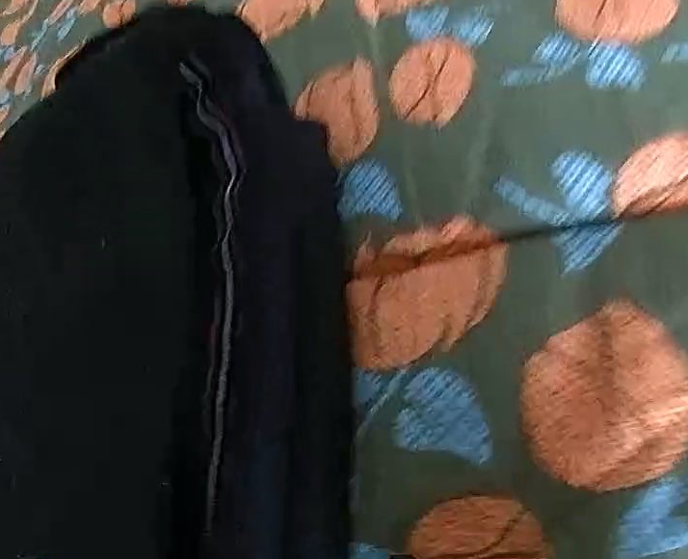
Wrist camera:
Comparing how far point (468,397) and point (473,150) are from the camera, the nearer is point (468,397).
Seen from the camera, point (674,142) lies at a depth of 12 centimeters.
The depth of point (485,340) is 13 centimeters.
